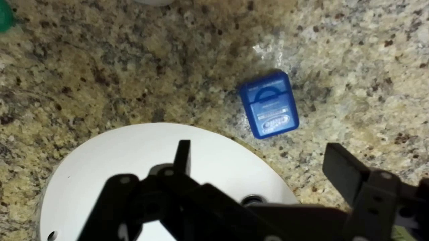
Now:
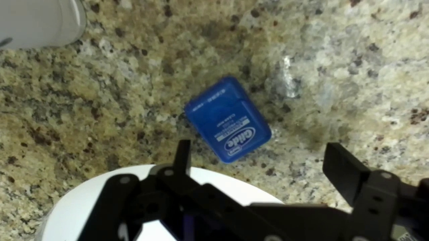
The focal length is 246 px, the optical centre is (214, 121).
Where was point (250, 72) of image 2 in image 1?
[297, 73]
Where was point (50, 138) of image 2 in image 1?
[110, 80]
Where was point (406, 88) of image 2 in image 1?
[400, 116]
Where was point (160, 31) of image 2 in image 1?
[238, 19]
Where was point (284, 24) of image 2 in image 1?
[333, 44]
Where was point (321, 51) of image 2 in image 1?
[353, 72]
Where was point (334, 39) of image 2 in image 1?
[364, 67]
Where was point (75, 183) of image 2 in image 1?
[117, 124]
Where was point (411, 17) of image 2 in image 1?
[420, 66]
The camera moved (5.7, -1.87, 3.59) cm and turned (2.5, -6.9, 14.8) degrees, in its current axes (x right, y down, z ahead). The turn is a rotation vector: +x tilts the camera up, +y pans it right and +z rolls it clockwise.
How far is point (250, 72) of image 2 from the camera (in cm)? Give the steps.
Same point in image 1: (297, 73)
Lens distortion: small
With the camera's turn undone = (297, 73) rotated by (-2.5, 6.9, -14.8) degrees = (316, 58)
Parallax in x = 316 − 250 = 66 px
Pixels from centre = 316 − 214 = 102 px
Depth = (focal length × move right − pixels from centre × move ahead) ÷ parallax = (246 × 5.7 − 102 × 3.59) ÷ 66 = (1402.2 − 366.18) ÷ 66 = 1036.02 ÷ 66 = 15.7 cm
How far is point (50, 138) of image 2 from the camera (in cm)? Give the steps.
Same point in image 1: (110, 80)
Lens distortion: small
With the camera's turn undone = (110, 80) rotated by (-2.5, 6.9, -14.8) degrees = (138, 115)
Parallax in x = 138 − 50 = 88 px
Pixels from centre = 138 − 214 = -76 px
Depth = (focal length × move right − pixels from centre × move ahead) ÷ parallax = (246 × 5.7 − (-76) × 3.59) ÷ 88 = (1402.2 − (-272.84)) ÷ 88 = 1675.04 ÷ 88 = 19.0 cm
